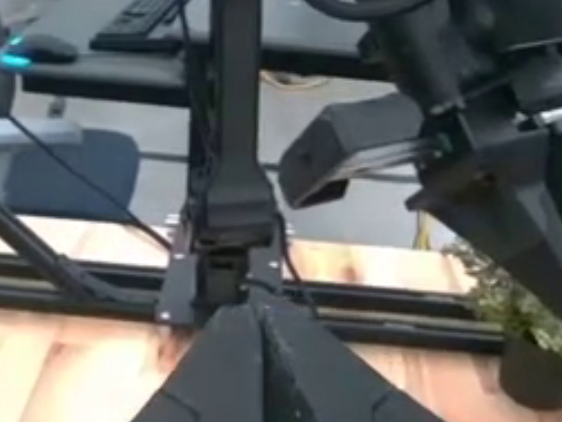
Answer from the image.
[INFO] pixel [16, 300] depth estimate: 0.73 m
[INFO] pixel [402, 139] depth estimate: 0.26 m
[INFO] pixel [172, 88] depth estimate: 1.19 m
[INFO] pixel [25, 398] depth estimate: 0.63 m
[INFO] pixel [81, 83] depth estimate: 1.19 m
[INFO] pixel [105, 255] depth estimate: 0.83 m
